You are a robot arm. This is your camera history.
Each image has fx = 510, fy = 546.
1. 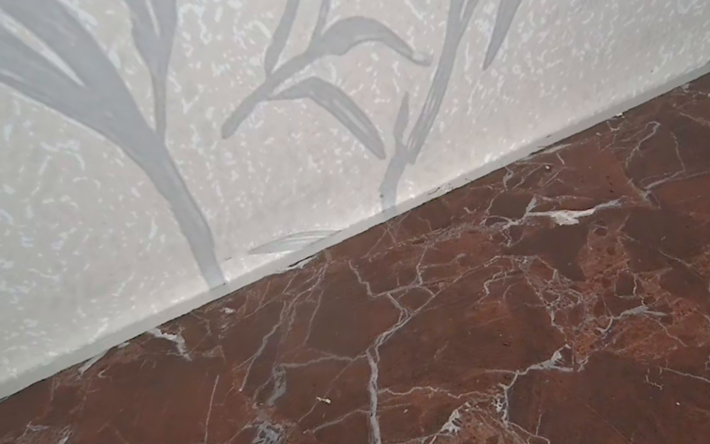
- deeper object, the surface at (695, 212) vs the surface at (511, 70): the surface at (511, 70)
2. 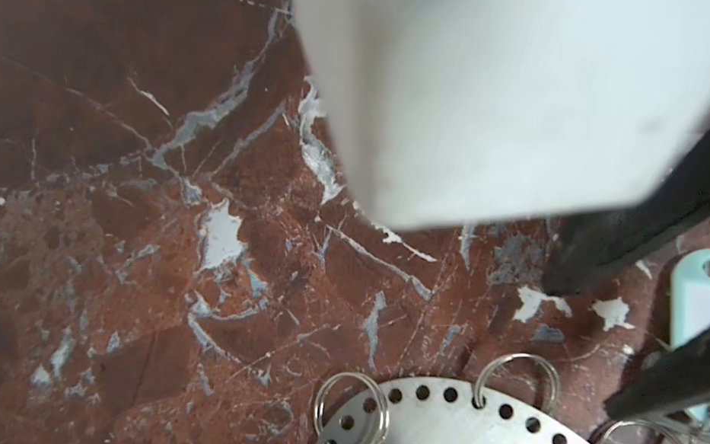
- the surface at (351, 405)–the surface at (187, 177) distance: 0.089 m
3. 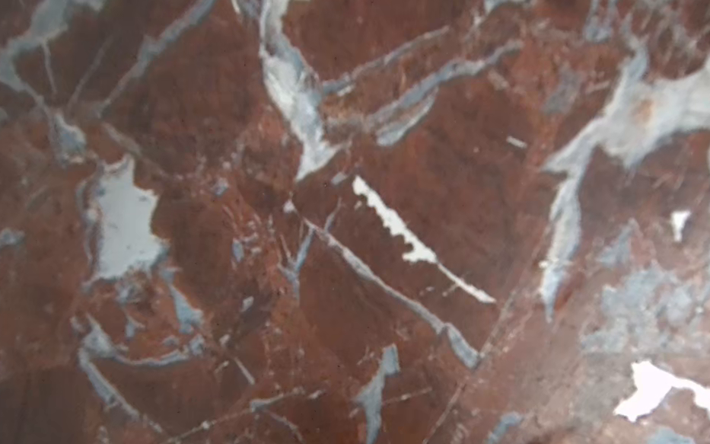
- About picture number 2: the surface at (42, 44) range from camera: 0.190 m
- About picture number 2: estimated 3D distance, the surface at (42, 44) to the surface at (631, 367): 0.224 m
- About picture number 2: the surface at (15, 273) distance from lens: 0.168 m
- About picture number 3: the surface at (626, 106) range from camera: 0.089 m
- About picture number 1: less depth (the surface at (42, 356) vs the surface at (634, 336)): the surface at (634, 336)
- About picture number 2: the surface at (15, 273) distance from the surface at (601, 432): 0.192 m
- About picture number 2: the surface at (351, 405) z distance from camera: 0.148 m
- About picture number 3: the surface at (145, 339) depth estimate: 0.097 m
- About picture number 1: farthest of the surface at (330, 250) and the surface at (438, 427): the surface at (330, 250)
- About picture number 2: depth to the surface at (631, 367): 0.152 m
